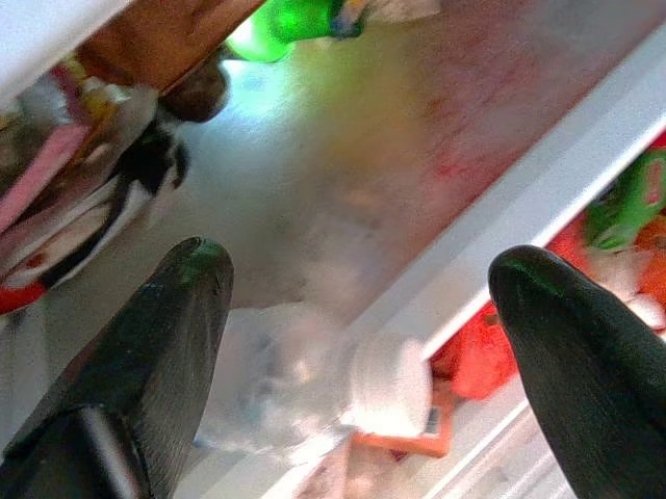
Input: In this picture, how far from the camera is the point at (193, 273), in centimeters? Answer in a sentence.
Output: The distance between the lens and the point at (193, 273) is 8.1 centimetres.
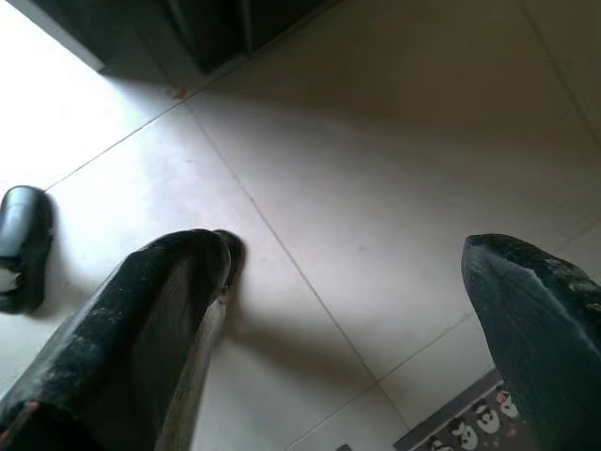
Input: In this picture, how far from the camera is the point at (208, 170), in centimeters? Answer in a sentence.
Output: The distance between the lens and the point at (208, 170) is 61.3 centimetres.
